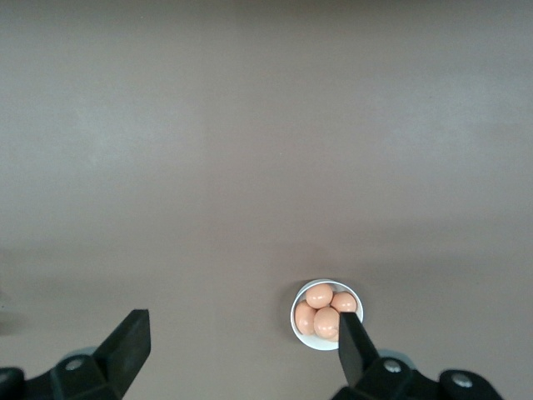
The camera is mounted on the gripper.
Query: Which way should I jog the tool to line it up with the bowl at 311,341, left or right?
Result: right
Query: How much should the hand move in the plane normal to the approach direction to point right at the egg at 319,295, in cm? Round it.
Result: right by 9, down by 13
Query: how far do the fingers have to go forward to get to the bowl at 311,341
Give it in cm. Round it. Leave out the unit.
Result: 34
